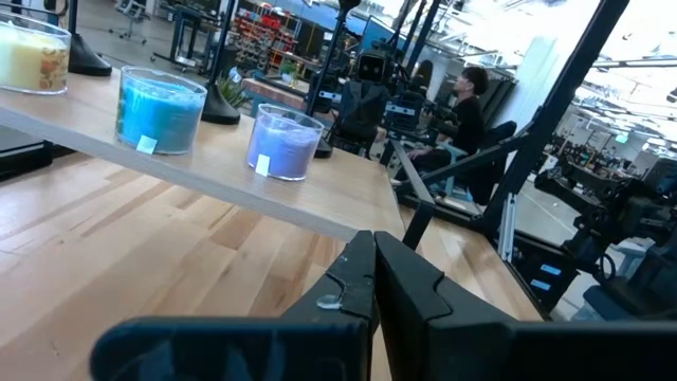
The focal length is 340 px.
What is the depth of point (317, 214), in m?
0.237
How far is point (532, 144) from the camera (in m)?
0.701
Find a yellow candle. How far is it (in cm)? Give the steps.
Position in the image: (34, 51)
Opposite edges: (29, 90), (35, 31)
Apparent size = √((35 − 29)² + (90 − 31)²) = 59 px
Physical size ≈ 4.1 cm
Distance from the camera = focal length × physical size / apparent size = 340 × 4.1 / 59 = 23.6 cm
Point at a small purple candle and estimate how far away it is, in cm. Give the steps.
Position in the image: (288, 131)
Opposite edges: (252, 135), (313, 152)
Apparent size = √((313 − 252)² + (152 − 135)²) = 63 px
Physical size ≈ 4.8 cm
Distance from the camera = focal length × physical size / apparent size = 340 × 4.8 / 63 = 25.9 cm
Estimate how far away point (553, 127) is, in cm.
68.1
